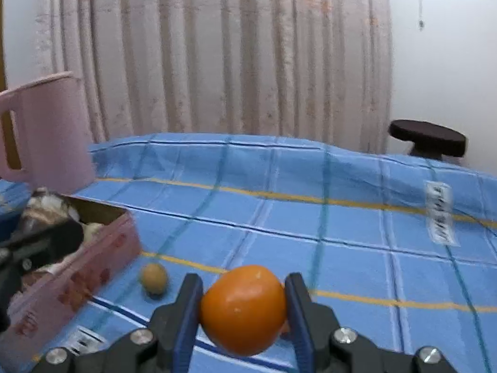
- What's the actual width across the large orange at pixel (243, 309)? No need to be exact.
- 4 centimeters.
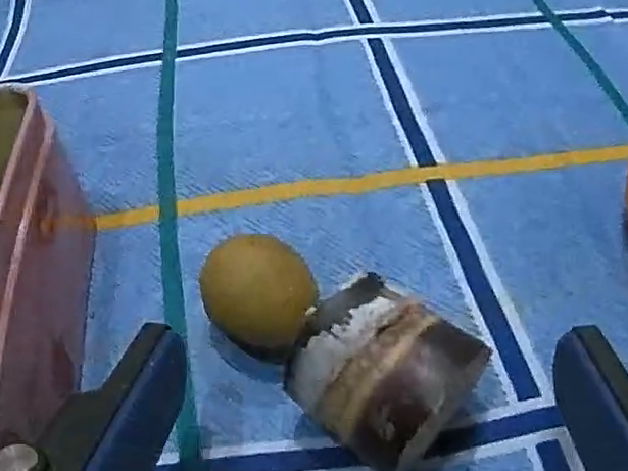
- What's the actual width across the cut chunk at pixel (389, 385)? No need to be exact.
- 3 centimeters.
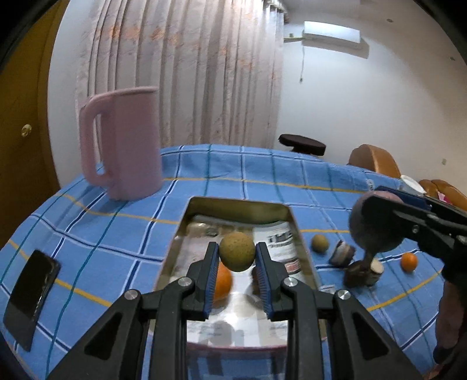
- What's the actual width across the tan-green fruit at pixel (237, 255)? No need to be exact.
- 2 centimeters.
